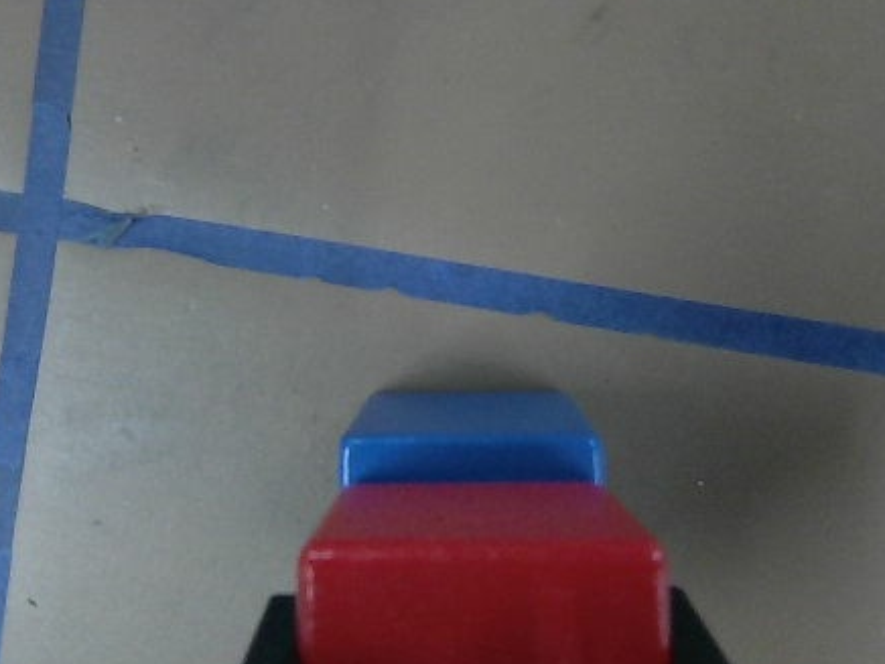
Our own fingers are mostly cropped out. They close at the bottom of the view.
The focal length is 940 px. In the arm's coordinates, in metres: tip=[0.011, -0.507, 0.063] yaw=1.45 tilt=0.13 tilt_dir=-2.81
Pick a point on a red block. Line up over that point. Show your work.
Red block: pixel (486, 620)
Going straight down, the gripper lands at: (471, 640)
Error right in the image ≈ 0.002 m
Error up in the image ≈ 0.011 m
Image right, in the arm's axes = (cos(yaw), sin(yaw)) = (cos(1.45), sin(1.45)) = (0.121, 0.993)
Image up, in the arm's axes = (-sin(yaw), cos(yaw)) = (-0.993, 0.121)
Move = error right * image right + error up * image up = 0.002 * (0.121, 0.993) + 0.011 * (-0.993, 0.121) = (-0.011, 0.003) m
Target = tip + move = (0.011, -0.507) + (-0.011, 0.003) = (0.000, -0.504) m
Distance to move = sqrt((-0.011)^2 + 0.003^2) = 0.011 m
Lined up already (within 0.02 m)? 0.011 < 0.02, so yes
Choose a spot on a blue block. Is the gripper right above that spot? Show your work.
Blue block: pixel (409, 437)
Going straight down, the gripper lands at: (471, 640)
Error right in the image ≈ -0.011 m
Error up in the image ≈ 0.032 m
Image right, in the arm's axes = (cos(yaw), sin(yaw)) = (cos(1.45), sin(1.45)) = (0.121, 0.993)
Image up, in the arm's axes = (-sin(yaw), cos(yaw)) = (-0.993, 0.121)
Move = error right * image right + error up * image up = -0.011 * (0.121, 0.993) + 0.032 * (-0.993, 0.121) = (-0.033, -0.007) m
Target = tip + move = (0.011, -0.507) + (-0.033, -0.007) = (-0.022, -0.514) m
Distance to move = sqrt((-0.033)^2 + (-0.007)^2) = 0.034 m
Lined up (within 0.02 m)? 0.034 >= 0.02, so no
